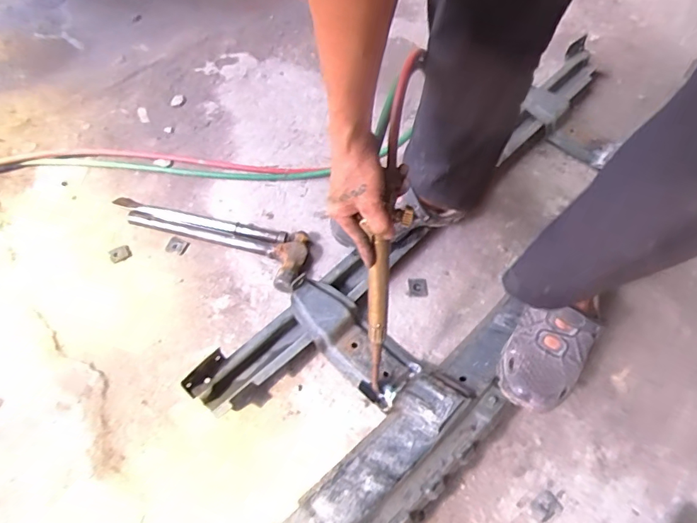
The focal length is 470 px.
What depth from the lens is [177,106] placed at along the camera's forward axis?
1071 millimetres

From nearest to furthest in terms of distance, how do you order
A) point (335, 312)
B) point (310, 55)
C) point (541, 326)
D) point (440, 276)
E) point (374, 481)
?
point (374, 481) < point (541, 326) < point (335, 312) < point (440, 276) < point (310, 55)

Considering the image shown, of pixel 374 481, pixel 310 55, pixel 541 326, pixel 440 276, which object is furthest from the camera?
pixel 310 55

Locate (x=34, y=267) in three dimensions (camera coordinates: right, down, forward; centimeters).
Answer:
(-58.3, 1.1, 86.5)

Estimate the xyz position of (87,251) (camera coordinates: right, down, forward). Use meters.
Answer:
(-0.483, -0.018, 0.864)

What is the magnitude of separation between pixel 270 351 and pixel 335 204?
1.119 ft

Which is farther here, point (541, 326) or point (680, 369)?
point (680, 369)

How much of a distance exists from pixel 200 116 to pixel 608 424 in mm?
992

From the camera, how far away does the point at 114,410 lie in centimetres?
74.0

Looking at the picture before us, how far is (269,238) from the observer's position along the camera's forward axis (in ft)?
2.84

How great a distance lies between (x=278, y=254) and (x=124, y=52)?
0.69 metres

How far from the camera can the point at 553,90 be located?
1048 millimetres

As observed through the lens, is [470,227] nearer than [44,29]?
Yes

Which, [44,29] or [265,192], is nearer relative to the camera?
[265,192]

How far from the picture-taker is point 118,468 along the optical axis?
0.70 meters

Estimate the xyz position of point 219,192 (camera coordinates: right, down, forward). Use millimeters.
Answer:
(-261, -140, 943)

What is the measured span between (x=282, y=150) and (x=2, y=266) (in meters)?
0.57

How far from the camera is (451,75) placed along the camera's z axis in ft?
1.87

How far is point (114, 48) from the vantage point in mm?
1119

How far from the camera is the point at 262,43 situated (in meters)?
1.24

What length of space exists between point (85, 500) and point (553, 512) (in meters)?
0.67

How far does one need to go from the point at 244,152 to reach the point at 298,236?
0.26m

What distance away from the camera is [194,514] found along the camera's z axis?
2.215 feet
